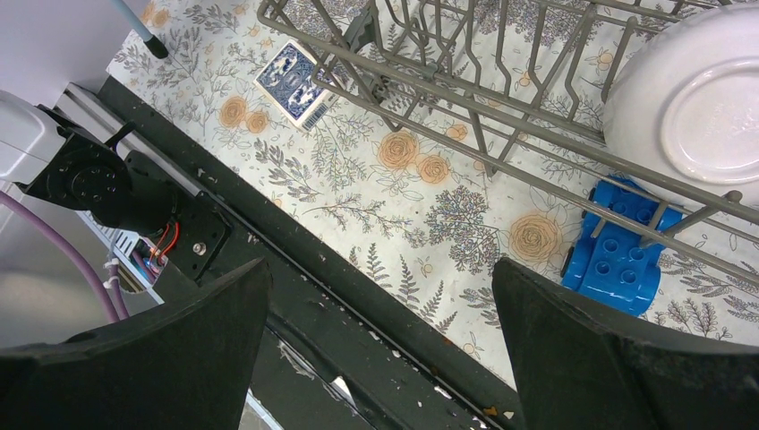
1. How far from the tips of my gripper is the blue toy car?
around 0.183 metres
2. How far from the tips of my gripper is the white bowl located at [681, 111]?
around 0.171 metres
